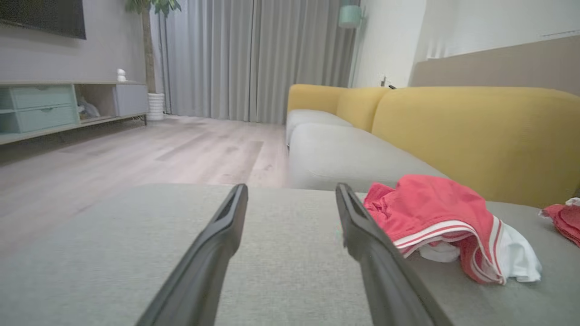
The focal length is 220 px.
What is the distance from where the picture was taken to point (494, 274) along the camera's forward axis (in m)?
0.255

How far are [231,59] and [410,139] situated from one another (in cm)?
314.6

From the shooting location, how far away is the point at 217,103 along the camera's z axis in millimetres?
3610

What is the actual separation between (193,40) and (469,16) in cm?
339.7

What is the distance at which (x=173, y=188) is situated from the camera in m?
0.437

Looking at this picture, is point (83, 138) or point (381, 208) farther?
point (83, 138)

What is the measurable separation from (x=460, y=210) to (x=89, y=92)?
294.5cm

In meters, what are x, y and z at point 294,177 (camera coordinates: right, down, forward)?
(0.016, 0.016, 0.838)

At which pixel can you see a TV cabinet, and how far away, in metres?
(54, 108), 1.522 metres

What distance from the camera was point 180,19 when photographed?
318.6 centimetres

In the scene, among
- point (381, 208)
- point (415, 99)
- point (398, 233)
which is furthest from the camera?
point (415, 99)

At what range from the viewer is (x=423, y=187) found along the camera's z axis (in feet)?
1.018

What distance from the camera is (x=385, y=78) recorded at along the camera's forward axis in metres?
2.224

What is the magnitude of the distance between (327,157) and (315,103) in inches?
88.85

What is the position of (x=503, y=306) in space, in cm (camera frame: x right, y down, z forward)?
(23.6, 14.9, 23.1)

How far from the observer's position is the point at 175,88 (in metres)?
3.511

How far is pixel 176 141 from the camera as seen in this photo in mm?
2133

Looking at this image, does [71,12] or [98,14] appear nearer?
[71,12]
